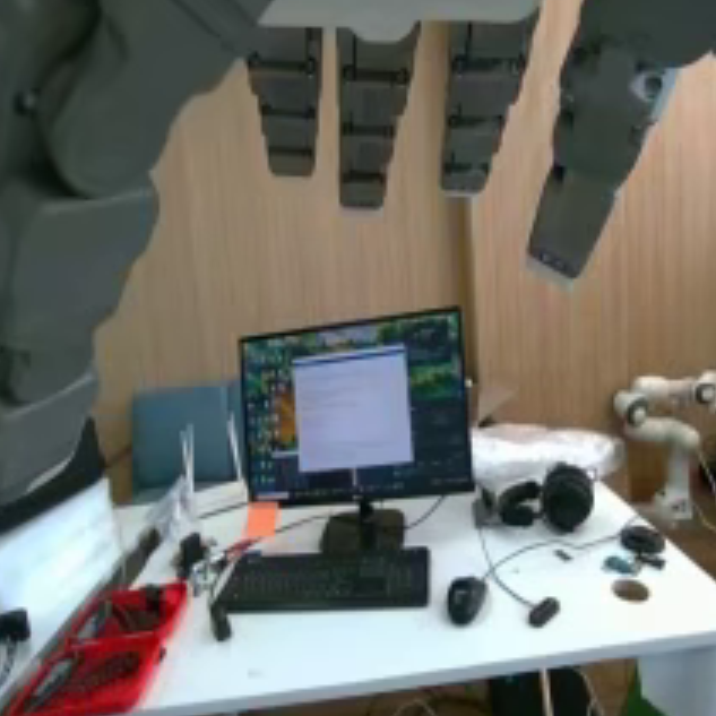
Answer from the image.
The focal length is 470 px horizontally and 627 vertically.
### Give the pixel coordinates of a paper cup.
Not found

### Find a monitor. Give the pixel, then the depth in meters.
column 354, row 408, 1.103 m

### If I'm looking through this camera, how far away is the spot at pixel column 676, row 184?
Approximately 2.549 m

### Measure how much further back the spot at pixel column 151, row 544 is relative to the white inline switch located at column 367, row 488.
Not in view

